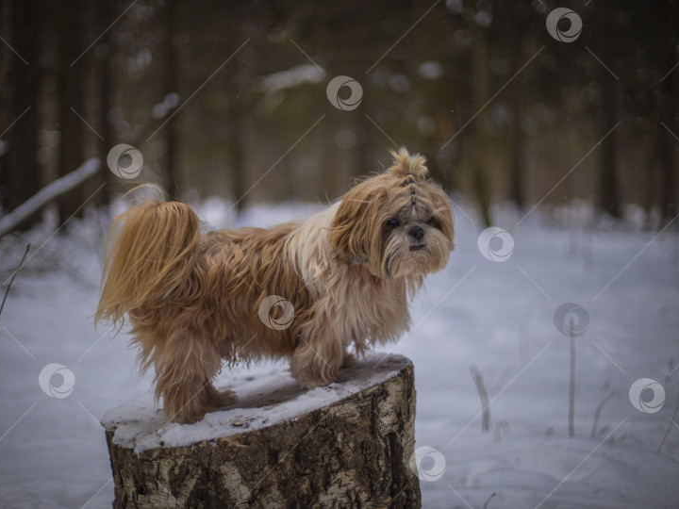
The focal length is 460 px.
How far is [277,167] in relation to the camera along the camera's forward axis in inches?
977

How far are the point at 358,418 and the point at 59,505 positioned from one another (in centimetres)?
206

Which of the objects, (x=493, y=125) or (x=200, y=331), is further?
(x=493, y=125)

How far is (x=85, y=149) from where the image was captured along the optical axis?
29.1 feet

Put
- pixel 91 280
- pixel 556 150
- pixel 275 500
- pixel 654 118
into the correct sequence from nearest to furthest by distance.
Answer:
pixel 275 500, pixel 91 280, pixel 654 118, pixel 556 150

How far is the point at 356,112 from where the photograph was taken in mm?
14961

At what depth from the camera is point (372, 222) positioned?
2275 millimetres

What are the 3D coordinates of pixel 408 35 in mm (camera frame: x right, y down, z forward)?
(1554, -4929, 10372)

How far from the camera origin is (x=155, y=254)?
2301mm

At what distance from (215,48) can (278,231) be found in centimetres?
864

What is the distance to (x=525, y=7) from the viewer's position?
32.6 ft

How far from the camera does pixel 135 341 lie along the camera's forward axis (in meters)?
2.46

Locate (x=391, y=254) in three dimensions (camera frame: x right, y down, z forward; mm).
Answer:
(257, -2, 2272)

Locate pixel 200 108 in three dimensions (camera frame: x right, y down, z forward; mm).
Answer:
(-4091, -4277, 13418)

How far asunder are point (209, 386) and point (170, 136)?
7.38 meters

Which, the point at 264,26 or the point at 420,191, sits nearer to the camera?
the point at 420,191

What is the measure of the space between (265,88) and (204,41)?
3.96 metres

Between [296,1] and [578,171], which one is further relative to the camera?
[578,171]

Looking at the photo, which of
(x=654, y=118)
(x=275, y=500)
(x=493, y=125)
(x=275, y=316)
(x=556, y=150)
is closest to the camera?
(x=275, y=500)

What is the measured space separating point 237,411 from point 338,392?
0.50 meters

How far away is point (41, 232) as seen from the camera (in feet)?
24.1

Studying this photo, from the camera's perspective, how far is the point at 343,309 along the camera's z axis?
2440mm

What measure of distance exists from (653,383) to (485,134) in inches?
257
